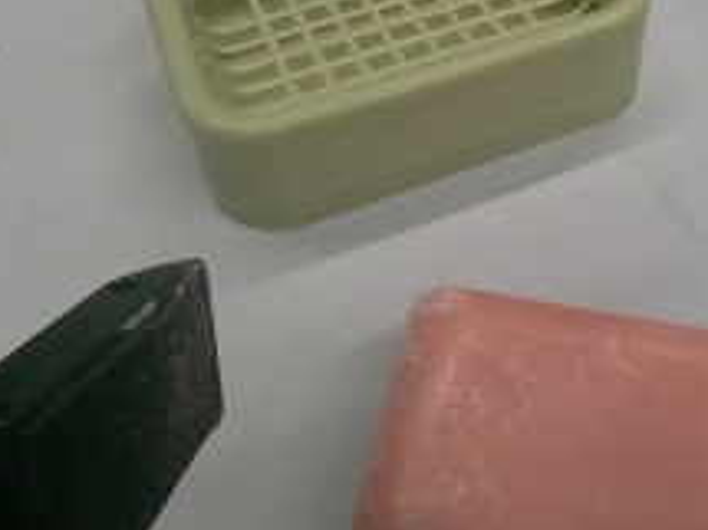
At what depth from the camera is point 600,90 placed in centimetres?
17.9

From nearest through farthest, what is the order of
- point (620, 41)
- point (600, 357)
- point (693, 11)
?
point (600, 357)
point (620, 41)
point (693, 11)

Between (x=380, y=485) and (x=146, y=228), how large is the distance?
101 millimetres

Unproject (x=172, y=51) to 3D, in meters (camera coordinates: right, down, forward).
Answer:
(-0.042, -0.051, 0.177)

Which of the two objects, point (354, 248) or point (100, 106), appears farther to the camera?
point (100, 106)

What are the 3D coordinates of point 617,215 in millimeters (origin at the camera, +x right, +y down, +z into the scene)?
(66, -12, 173)

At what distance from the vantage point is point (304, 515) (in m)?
0.146

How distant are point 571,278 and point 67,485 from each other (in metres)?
0.125

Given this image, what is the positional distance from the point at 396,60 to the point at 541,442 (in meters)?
0.112

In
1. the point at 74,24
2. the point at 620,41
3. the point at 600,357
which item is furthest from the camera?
the point at 74,24

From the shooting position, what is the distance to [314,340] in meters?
0.167

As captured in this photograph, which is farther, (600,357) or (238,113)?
(238,113)

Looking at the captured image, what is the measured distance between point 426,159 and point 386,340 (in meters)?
0.047

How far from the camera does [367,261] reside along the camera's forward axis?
0.577ft

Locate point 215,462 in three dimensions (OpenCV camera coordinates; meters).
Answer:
(-0.028, 0.041, 0.155)

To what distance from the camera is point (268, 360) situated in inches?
6.52

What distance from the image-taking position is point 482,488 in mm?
114

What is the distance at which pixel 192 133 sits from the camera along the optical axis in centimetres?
16.7

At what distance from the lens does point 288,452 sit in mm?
153

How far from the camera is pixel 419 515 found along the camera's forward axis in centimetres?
11.5

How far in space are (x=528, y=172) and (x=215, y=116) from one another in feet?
0.259

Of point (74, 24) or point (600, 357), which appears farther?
point (74, 24)
